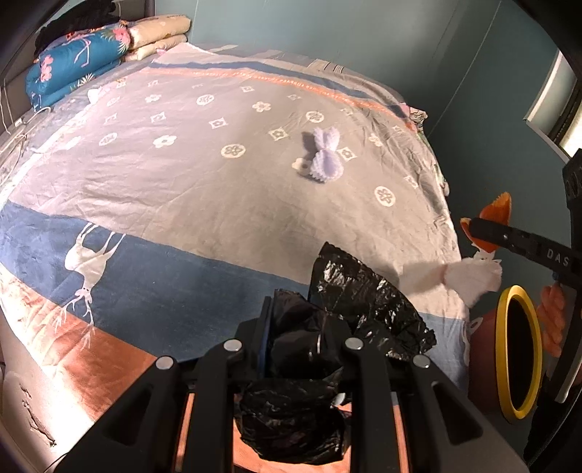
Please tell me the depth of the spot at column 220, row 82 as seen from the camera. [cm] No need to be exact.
51 cm.
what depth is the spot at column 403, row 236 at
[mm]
340 mm.
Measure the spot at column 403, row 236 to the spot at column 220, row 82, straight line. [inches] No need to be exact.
25 in.
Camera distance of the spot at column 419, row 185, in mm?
436 mm.
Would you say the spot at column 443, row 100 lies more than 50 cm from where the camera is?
Yep.
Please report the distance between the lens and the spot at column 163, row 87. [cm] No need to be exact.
45 cm.
